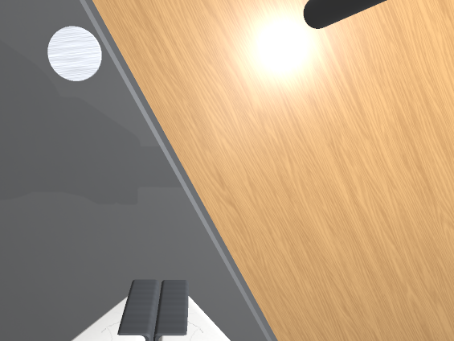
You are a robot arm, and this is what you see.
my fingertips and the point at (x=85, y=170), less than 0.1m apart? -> Yes.
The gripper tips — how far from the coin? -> ~0.117m.
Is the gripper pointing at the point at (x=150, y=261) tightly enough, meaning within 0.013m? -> No.
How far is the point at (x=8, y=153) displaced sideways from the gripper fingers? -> 0.083m left.
